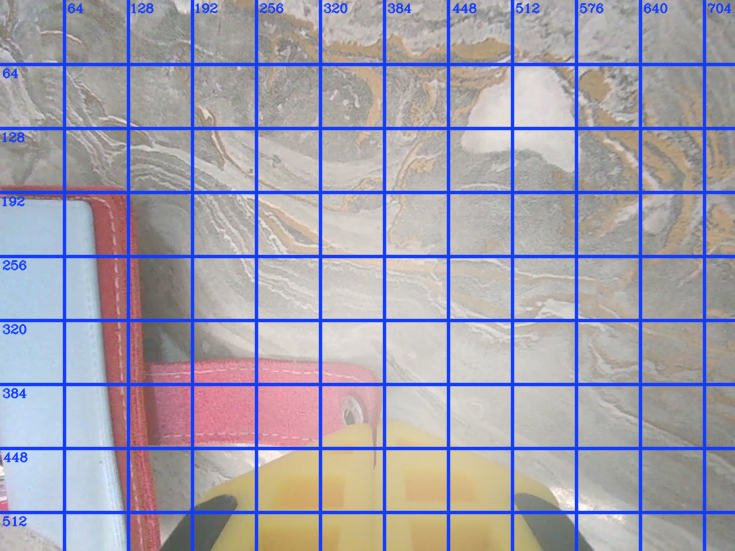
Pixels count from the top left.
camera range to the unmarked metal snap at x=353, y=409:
9.9 cm
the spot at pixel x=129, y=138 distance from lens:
11.1 cm
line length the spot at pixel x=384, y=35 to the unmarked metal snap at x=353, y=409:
7.8 cm
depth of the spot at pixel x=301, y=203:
9.9 cm
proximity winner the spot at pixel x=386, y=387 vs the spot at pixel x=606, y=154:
The spot at pixel x=606, y=154
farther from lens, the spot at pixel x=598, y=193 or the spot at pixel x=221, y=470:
The spot at pixel x=221, y=470
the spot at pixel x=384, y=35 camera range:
8.8 cm
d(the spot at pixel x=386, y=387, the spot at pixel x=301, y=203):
4.5 cm
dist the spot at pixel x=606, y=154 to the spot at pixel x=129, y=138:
10.8 cm
